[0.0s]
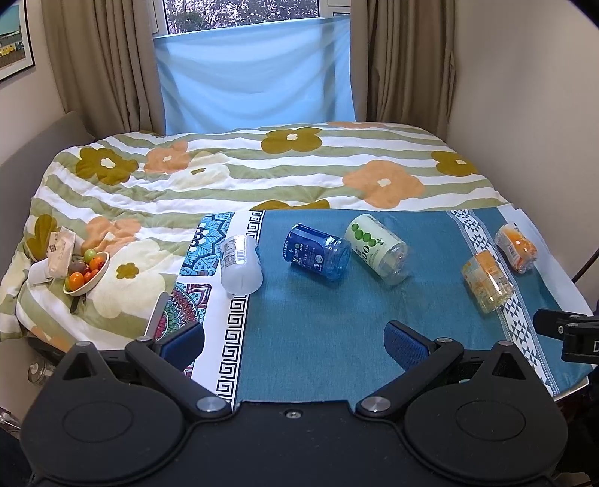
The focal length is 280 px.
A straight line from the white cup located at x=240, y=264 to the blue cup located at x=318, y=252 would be 11.1 cm long.
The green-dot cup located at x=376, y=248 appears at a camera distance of 39.3 cm.
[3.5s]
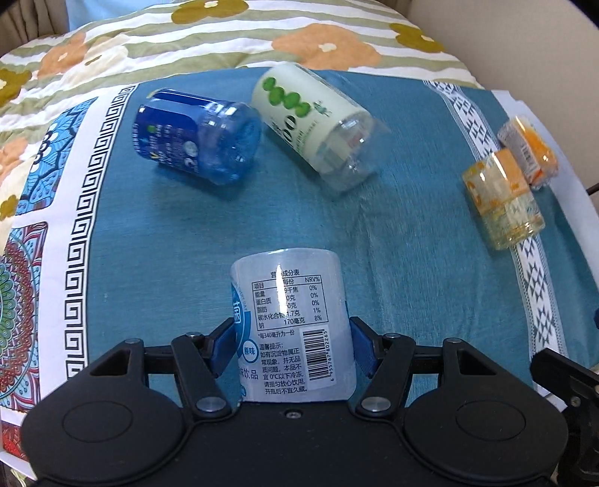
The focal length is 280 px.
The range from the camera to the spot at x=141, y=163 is 22.0 cm.
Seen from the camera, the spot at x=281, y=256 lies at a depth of 12.1 cm.
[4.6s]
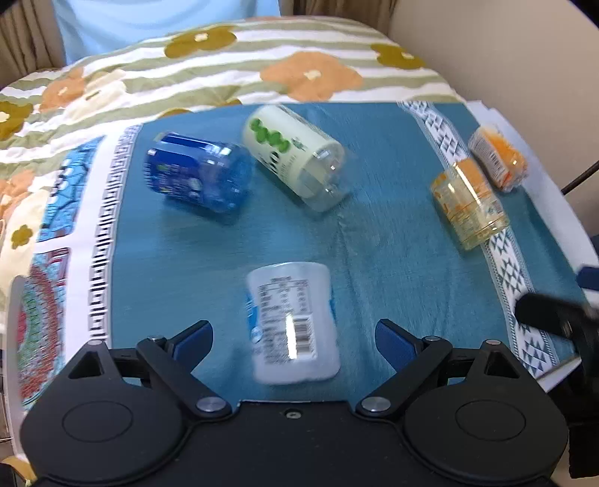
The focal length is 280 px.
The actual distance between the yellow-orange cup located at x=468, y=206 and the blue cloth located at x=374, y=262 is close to 11.0 cm.
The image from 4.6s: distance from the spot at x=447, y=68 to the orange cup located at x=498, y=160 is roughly 89.1 cm
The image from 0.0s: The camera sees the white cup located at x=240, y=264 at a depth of 38.4 cm.
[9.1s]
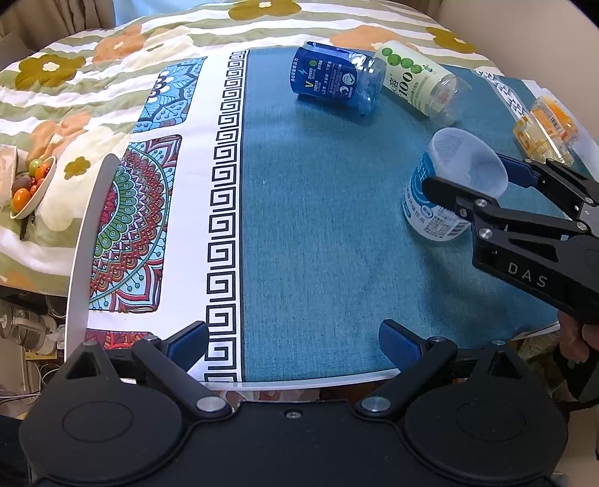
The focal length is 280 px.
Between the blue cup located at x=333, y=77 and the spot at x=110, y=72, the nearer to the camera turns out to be the blue cup located at x=333, y=77.
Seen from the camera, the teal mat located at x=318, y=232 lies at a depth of 21.7 cm.
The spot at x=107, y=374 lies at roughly 6.4 cm from the camera.
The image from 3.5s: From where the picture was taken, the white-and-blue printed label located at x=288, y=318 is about 11.5 cm away.
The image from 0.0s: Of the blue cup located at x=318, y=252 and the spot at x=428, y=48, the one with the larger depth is the spot at x=428, y=48.
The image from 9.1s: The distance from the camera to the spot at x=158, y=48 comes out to 64.3 cm.
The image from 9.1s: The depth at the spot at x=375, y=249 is 21.2 cm.
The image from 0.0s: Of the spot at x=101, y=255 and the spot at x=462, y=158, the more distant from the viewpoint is the spot at x=462, y=158.
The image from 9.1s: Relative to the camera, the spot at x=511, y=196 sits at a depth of 23.2 cm.
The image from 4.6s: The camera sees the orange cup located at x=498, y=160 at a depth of 27.6 cm.
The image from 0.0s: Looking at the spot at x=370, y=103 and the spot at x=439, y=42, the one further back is the spot at x=370, y=103.
